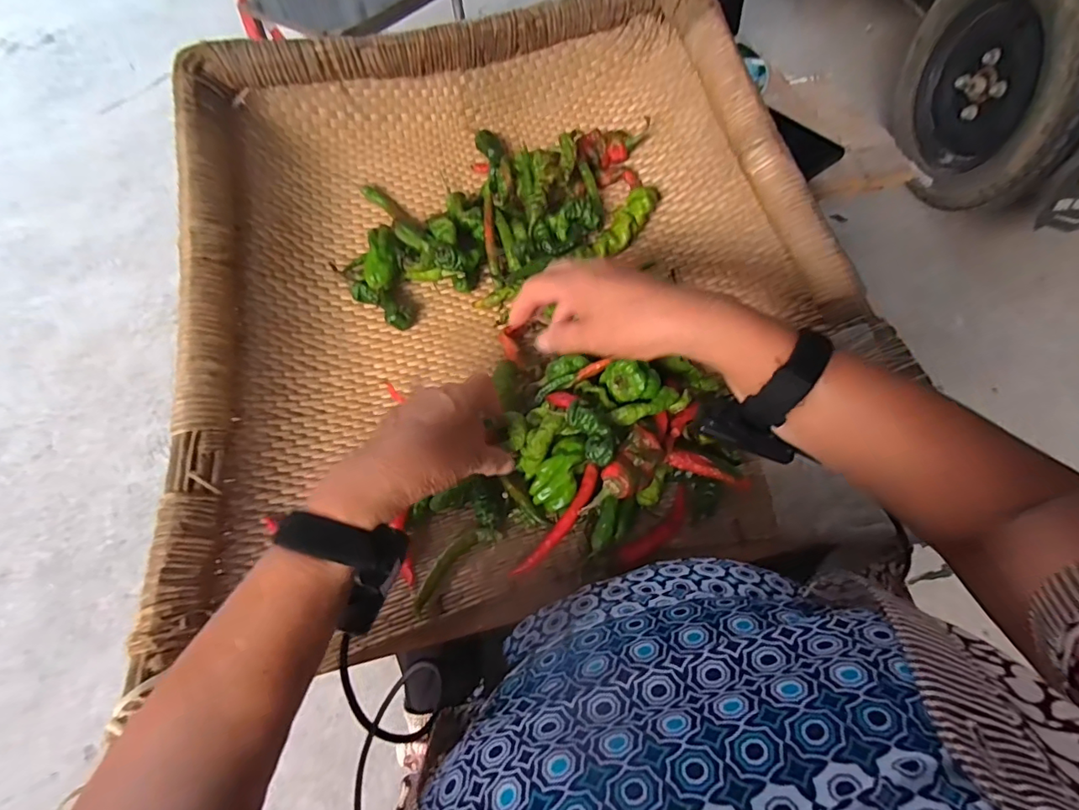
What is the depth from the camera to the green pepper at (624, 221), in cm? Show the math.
Opposite edges: (655, 187), (597, 257)
True size across the view ~ 10.0 cm
Size in pixels = sqrt((655 - 597)**2 + (257 - 187)**2) = 91 px
Focal length ~ 510 px
Distance from the camera = focal length * true size / size in pixels = 510 * 10.0 / 91 = 56.0 cm
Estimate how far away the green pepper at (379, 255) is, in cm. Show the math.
Opposite edges: (381, 225), (381, 291)
True size across the view ~ 6.8 cm
Size in pixels = 291 - 225 = 66 px
Distance from the camera = focal length * true size / size in pixels = 510 * 6.8 / 66 = 52.5 cm
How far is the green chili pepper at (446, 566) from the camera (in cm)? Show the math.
Opposite edges: (474, 528), (414, 608)
True size across the view ~ 7.7 cm
Size in pixels = sqrt((474 - 414)**2 + (608 - 528)**2) = 100 px
Distance from the camera = focal length * true size / size in pixels = 510 * 7.7 / 100 = 39.3 cm
